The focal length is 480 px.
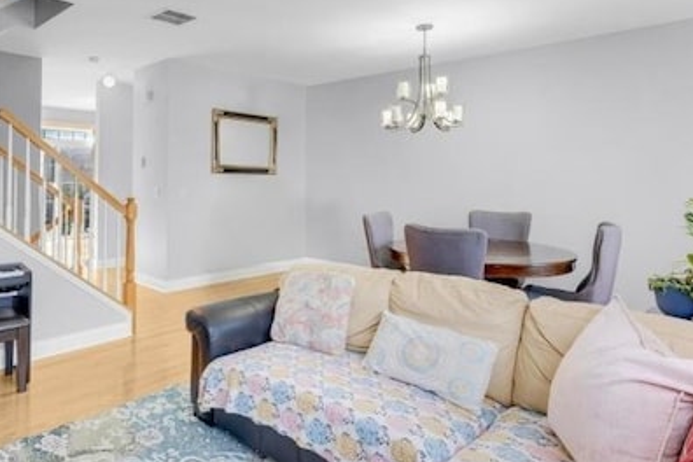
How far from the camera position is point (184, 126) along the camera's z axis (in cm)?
493

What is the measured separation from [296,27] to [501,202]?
266cm

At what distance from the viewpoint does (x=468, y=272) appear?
310 centimetres

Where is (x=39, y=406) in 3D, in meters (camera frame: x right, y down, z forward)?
(-1.69, 0.97, 2.52)

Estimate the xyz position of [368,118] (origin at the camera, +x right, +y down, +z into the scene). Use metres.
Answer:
(0.24, -1.40, 5.92)

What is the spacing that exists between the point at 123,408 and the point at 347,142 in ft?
14.1

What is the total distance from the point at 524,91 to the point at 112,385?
4.33m

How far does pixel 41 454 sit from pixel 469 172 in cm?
441

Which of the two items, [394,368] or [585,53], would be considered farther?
[585,53]

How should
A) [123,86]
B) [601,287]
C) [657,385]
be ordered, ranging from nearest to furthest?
[657,385] < [601,287] < [123,86]

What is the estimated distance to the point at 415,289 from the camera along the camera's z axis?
2398 mm

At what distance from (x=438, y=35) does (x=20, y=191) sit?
4232 millimetres

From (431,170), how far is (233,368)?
12.5 feet

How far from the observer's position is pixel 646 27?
421cm

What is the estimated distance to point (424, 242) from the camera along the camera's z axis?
318cm

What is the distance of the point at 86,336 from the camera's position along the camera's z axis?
336 cm

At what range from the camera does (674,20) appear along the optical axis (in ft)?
13.4

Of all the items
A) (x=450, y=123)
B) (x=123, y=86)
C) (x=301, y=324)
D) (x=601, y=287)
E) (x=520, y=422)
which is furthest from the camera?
(x=123, y=86)

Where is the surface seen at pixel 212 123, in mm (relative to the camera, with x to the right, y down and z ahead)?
(-1533, -1229, 5211)

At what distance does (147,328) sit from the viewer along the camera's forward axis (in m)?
3.90

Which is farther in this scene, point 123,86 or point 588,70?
point 123,86

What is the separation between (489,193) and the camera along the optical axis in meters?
5.14

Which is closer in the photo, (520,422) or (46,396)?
(520,422)
